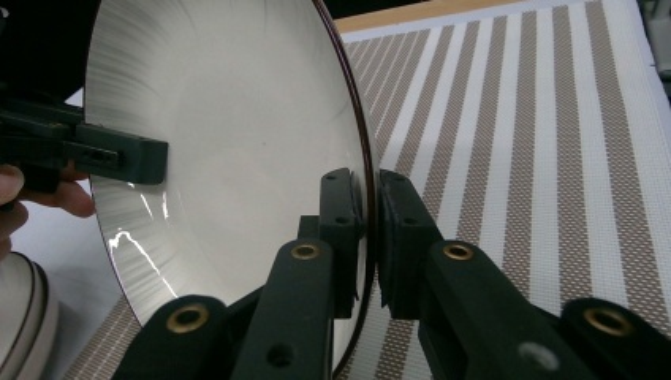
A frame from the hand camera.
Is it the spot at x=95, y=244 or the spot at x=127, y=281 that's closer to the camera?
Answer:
the spot at x=127, y=281
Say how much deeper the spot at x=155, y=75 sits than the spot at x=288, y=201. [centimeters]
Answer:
~2.8 centimetres
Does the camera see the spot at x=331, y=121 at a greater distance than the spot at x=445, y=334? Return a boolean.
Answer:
true
